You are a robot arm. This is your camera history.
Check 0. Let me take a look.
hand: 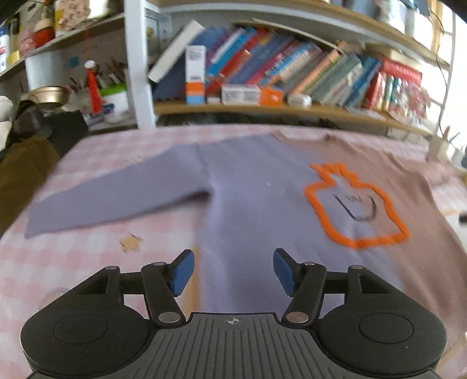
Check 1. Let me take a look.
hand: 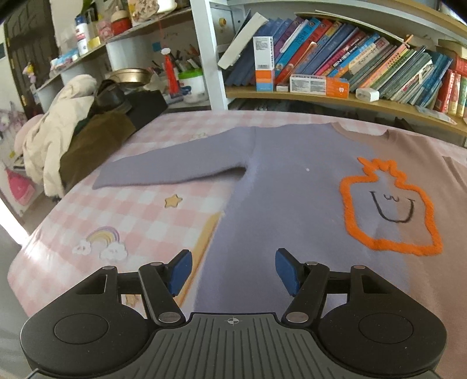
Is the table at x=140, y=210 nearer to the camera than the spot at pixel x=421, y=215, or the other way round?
the spot at pixel x=421, y=215

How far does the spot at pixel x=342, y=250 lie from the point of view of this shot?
approx. 7.3 inches

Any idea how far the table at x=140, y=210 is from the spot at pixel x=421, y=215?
approx. 14.4 inches

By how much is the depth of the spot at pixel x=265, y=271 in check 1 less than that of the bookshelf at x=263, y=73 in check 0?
11.4 inches

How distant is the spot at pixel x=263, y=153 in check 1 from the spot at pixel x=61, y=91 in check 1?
approx. 27.5 inches

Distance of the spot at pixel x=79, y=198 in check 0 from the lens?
approx. 10.5 inches

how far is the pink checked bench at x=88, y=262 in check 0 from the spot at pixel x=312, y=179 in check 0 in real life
approx. 12.1 inches

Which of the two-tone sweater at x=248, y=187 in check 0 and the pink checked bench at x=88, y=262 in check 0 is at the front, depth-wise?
the pink checked bench

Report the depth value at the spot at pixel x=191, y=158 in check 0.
approx. 12.8 inches

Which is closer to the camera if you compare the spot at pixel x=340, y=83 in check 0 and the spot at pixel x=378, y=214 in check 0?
the spot at pixel x=378, y=214 in check 0

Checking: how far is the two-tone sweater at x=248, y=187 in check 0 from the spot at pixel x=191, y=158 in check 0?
approx. 4.1 inches

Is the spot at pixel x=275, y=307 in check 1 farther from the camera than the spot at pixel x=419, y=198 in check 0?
nope

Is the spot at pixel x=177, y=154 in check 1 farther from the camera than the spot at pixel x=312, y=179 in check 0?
yep

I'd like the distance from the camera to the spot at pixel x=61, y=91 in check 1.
approx. 18.9 inches

